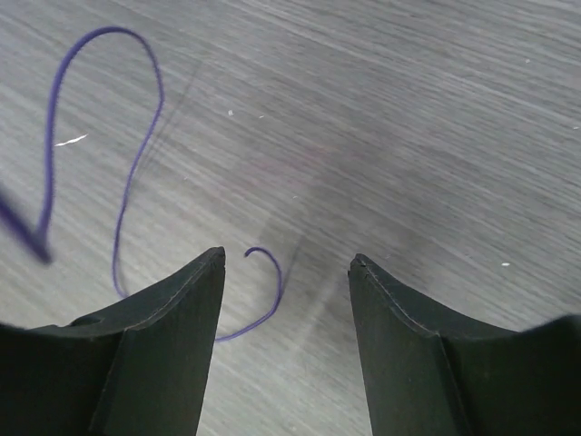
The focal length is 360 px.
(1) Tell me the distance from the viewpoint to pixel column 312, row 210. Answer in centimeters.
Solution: 18.0cm
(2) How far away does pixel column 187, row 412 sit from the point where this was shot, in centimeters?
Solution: 10.0cm
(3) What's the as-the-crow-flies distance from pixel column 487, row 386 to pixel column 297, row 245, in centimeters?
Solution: 13.3cm
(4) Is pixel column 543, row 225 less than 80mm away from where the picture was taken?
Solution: nope
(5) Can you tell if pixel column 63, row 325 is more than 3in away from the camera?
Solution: yep
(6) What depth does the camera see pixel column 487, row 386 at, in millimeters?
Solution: 52mm
